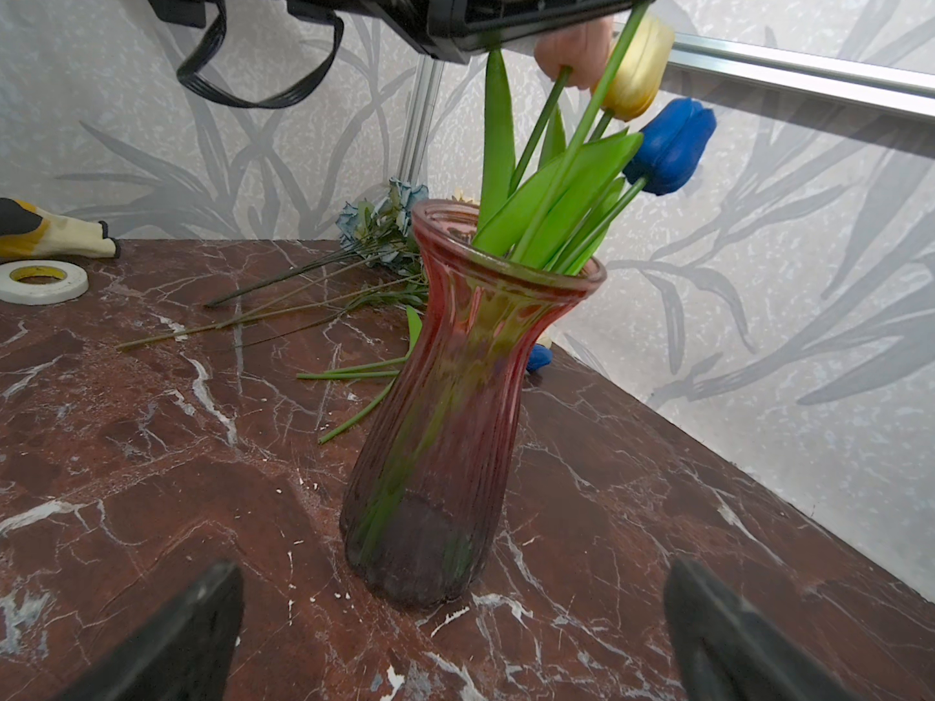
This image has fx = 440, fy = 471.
Would tapping the tape roll from the left move it closer to the middle of the image?
Answer: yes
Nudging the tape roll so it sits nearer the image's vertical centre line means moving it which way, left or right?
Answer: right
